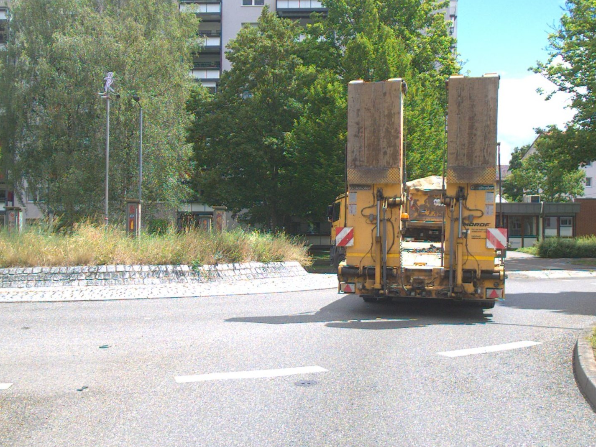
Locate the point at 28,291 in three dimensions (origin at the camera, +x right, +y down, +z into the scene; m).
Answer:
(-5.22, 1.25, 12.93)

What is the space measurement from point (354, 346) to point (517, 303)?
5.40 meters

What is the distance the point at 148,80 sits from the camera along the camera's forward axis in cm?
3870

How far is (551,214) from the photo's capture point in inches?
1921

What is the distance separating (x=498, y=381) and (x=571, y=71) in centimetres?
3507

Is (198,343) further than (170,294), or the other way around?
(170,294)

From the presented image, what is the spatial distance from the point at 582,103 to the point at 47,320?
3307 cm

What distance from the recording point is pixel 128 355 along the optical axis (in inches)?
290

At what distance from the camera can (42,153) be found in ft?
130

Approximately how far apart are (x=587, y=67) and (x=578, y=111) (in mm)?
4006

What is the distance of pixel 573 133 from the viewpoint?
115ft

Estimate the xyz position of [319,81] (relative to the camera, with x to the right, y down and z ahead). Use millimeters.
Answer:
(1026, -6403, 32059)

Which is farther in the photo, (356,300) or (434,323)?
(356,300)

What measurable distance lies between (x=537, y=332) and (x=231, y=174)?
29019 mm

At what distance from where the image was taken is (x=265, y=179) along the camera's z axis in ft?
126

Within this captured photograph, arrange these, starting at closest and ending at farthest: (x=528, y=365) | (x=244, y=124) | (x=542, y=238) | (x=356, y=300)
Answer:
(x=528, y=365) → (x=356, y=300) → (x=244, y=124) → (x=542, y=238)

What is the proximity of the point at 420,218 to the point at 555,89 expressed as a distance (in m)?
22.3

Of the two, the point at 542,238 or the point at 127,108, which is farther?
the point at 542,238

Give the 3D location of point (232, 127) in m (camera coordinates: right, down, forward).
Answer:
(-3.42, -4.79, 35.12)

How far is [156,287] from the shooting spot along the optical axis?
13.4m

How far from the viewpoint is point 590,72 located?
3931cm

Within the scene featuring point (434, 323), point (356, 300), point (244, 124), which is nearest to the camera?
point (434, 323)

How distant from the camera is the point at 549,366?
6.83m
